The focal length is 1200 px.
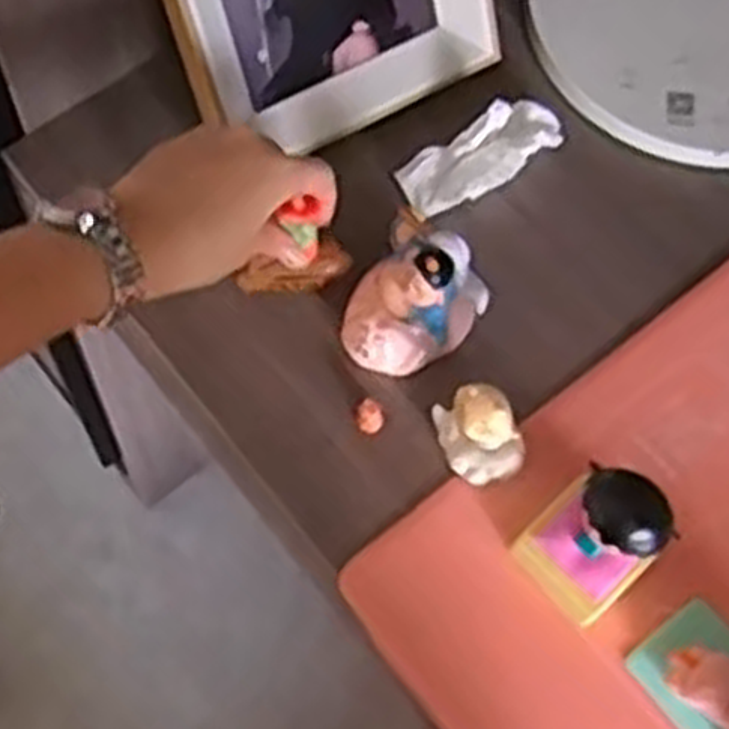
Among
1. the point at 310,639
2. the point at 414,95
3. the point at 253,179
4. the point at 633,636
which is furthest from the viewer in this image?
the point at 310,639

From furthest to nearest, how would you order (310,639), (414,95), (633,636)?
(310,639) > (414,95) > (633,636)

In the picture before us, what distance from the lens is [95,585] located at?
1349mm

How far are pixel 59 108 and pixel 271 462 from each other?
253mm

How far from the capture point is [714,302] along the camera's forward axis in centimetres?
66.6

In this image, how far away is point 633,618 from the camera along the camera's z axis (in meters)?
0.601

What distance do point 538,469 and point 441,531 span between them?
0.060m

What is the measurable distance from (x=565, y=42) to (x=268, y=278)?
23.2 centimetres

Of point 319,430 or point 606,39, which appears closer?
point 319,430

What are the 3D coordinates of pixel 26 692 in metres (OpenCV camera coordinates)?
(-0.377, 0.365, 1.335)

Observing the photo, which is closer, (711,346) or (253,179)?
(253,179)

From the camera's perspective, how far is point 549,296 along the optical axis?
669 millimetres

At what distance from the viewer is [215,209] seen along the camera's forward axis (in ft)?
1.723

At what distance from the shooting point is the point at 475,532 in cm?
61.5

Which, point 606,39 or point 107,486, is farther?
point 107,486

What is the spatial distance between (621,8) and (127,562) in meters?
0.874

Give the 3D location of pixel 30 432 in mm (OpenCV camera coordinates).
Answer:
(-390, 79, 1390)

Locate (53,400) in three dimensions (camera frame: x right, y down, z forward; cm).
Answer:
(-36.4, 4.2, 139.2)

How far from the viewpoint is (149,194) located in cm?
51.6

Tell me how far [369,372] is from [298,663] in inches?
30.23

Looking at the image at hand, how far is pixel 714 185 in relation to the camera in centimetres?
69.7

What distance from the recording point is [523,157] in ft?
2.195

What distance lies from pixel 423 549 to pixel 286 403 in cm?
10.2
